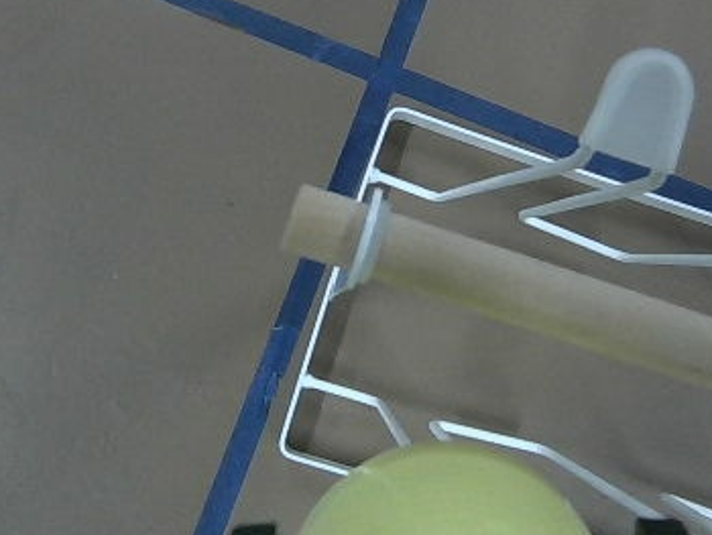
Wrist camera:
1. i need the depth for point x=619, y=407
348 millimetres
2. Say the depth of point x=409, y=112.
350 millimetres
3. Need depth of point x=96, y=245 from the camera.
346 millimetres
